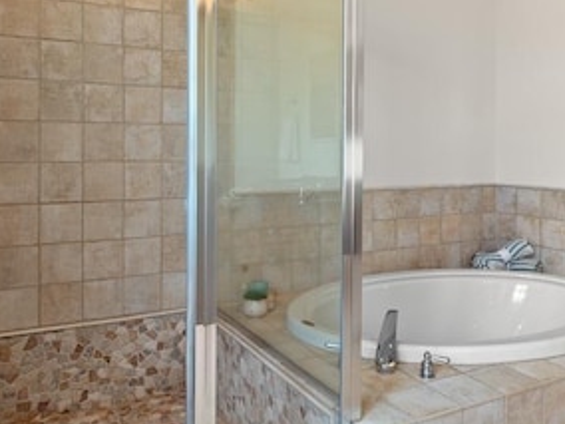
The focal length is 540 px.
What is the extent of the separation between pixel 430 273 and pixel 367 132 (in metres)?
0.73

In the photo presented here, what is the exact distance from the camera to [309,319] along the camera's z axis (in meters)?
1.63

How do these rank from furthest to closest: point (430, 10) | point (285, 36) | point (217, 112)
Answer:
1. point (430, 10)
2. point (285, 36)
3. point (217, 112)

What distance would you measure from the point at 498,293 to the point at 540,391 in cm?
104

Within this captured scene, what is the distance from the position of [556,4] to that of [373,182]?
1.32m

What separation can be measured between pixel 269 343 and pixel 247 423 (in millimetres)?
217

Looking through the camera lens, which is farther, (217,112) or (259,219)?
(259,219)

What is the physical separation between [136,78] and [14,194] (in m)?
0.67

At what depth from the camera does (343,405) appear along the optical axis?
1.47m

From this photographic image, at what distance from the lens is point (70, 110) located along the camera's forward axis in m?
2.21

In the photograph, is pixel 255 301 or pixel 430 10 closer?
pixel 255 301

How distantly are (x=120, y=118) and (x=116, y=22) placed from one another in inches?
15.9

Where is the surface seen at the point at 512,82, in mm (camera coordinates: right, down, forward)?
(1271, -725, 2951)

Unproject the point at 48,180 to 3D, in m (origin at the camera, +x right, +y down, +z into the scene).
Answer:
(-0.95, -0.14, 2.21)

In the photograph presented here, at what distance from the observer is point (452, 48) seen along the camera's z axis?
2859 millimetres

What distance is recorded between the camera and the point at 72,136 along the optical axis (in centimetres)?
222

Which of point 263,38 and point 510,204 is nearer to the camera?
point 263,38

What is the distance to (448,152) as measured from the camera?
291 centimetres

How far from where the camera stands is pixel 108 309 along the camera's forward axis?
2.37 meters

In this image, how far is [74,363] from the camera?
2.33 m

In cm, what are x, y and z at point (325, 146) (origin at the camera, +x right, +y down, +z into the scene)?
(12, -19, 150)

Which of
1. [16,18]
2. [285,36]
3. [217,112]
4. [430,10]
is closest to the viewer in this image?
[217,112]

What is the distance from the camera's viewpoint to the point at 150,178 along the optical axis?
2.39 m
